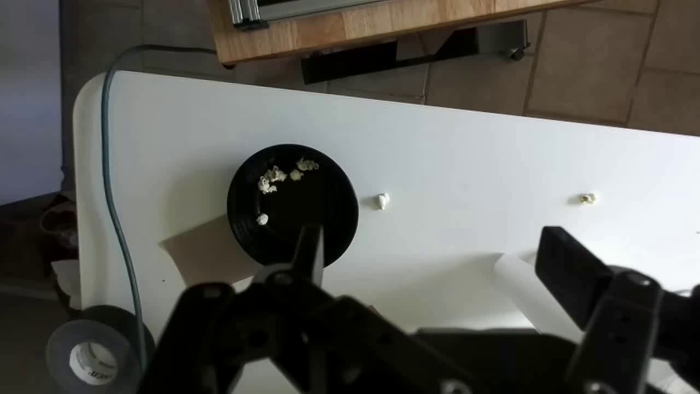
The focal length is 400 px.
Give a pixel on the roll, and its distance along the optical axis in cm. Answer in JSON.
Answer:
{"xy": [539, 298], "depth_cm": 46.9}

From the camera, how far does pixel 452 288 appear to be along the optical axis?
60.6cm

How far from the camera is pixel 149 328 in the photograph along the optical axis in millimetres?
675

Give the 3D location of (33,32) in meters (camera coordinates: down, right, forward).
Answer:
(-0.542, -1.042, 1.308)

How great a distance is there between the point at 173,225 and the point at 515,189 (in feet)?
1.69

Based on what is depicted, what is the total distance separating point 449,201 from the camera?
1.886 ft

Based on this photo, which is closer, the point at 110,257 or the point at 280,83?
the point at 110,257

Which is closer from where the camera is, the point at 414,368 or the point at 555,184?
the point at 414,368

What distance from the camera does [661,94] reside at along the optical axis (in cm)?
121.6

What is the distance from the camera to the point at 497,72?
1.26 m

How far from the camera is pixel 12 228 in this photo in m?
1.58

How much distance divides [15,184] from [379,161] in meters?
1.42

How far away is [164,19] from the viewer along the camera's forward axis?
4.480ft

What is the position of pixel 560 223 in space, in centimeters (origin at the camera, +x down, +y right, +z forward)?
(3.6, 29.3, 56.8)

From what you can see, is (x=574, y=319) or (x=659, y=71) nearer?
(x=574, y=319)

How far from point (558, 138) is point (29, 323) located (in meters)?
1.99

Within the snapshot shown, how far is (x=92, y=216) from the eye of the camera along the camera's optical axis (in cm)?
63.3

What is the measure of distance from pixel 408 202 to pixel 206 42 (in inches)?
43.76
